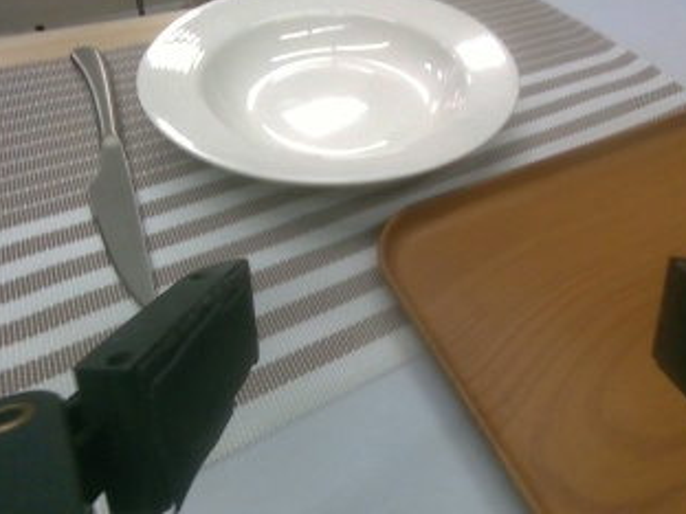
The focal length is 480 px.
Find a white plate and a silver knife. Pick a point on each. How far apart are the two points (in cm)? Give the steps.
White plate: pixel (313, 84), depth: about 30.3 cm
Silver knife: pixel (113, 200), depth: about 23.5 cm
Difference across the image: about 11.8 cm
Depth difference = 30.3 - 23.5 = 6.8 cm
Distance = sqrt(difference across the image^2 + depth difference^2) = sqrt(11.8^2 + 6.8^2) = 13.6 cm
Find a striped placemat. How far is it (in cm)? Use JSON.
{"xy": [38, 302], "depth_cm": 19.9}
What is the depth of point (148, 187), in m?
0.245
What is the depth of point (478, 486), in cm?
16.8
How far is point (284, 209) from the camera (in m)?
0.243
